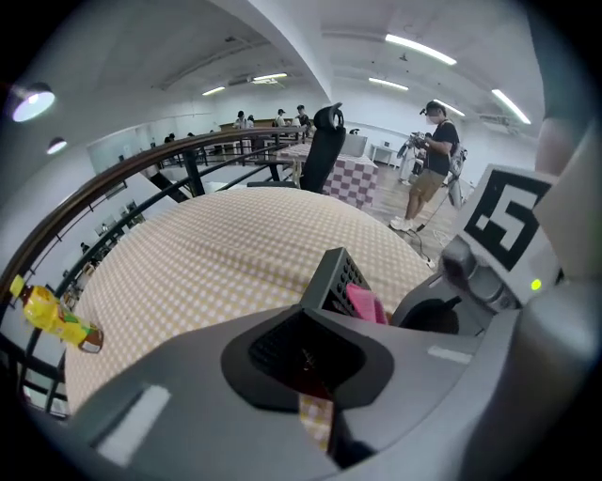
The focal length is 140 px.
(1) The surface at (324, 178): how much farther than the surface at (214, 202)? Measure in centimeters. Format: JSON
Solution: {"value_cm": 42.0}
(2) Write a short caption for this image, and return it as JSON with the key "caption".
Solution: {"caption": "A gripper's fisheye view of a checked tablecloth in a bright room"}
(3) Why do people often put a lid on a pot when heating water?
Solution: A lid keeps the heat in, so the water boils sooner.
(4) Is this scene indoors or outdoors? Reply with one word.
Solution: Indoors
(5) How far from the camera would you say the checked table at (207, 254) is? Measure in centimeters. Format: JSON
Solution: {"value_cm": 32.4}
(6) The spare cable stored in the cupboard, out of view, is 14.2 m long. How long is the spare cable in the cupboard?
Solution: 14.2 m
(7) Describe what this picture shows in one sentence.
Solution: A wide-angle view over a gripper shows a table with a checked cloth, a yellow bottle near a railing, and people in a large white room with ceiling lights.
